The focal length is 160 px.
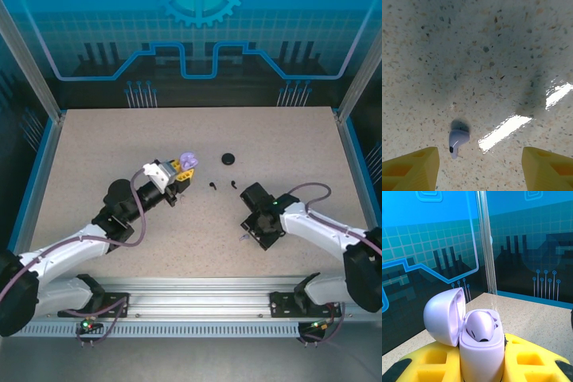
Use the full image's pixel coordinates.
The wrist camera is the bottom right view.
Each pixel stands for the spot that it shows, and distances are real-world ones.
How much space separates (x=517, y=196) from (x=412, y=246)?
487 mm

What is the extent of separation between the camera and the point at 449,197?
651 mm

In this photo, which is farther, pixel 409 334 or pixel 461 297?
pixel 409 334

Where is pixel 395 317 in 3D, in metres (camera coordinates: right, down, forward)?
(-0.289, 0.109, 0.549)

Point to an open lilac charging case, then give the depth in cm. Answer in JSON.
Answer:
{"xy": [481, 350], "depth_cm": 5.9}

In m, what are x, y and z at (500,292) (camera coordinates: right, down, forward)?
(0.138, 0.034, 0.913)

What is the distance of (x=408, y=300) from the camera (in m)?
0.578

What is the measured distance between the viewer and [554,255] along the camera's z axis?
2.137ft

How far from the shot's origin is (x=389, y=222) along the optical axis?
500 millimetres

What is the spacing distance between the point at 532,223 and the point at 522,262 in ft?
0.600

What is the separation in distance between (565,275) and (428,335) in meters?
0.614

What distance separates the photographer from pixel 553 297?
0.722m

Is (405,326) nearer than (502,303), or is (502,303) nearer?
(405,326)

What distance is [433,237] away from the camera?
0.622 metres

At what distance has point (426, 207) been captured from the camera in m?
0.585

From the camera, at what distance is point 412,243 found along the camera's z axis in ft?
1.847

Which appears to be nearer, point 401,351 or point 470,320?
point 470,320

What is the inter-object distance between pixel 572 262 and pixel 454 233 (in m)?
0.512
